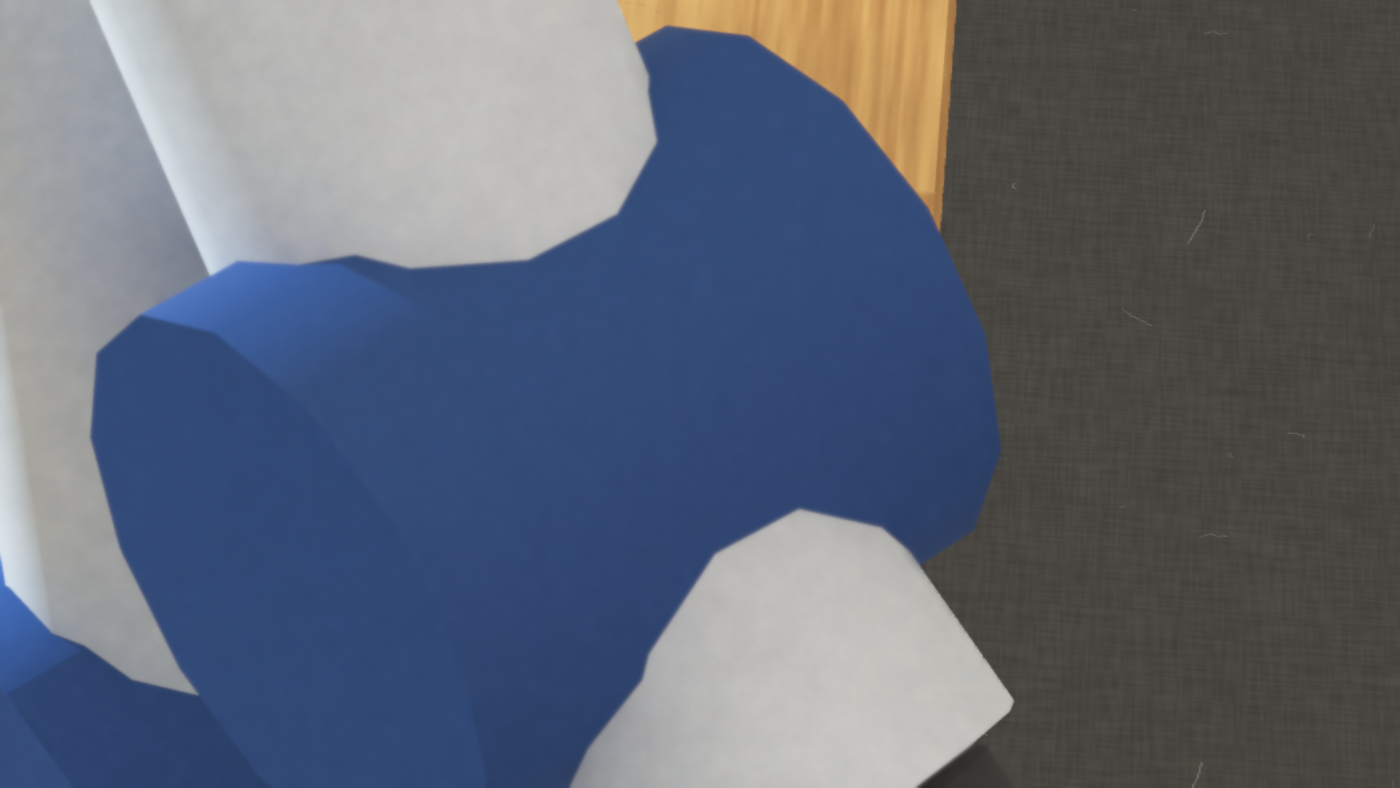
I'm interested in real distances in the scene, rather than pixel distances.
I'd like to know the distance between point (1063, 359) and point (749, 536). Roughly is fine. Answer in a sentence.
The segment joining point (1063, 359) and point (749, 536) has a length of 1698 millimetres.

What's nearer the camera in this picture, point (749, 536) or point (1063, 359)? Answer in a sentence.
Of point (749, 536) and point (1063, 359), the camera is closer to point (749, 536).

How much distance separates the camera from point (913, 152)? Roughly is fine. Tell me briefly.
Point (913, 152) sits 1167 millimetres from the camera.

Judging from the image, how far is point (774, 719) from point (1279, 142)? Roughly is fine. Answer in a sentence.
Taking depth into account, point (774, 719) and point (1279, 142) are 1854 millimetres apart.

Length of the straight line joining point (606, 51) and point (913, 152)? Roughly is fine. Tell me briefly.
The distance of point (606, 51) from point (913, 152) is about 530 millimetres.

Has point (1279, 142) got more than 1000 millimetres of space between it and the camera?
Yes

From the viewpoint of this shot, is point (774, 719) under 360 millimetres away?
No

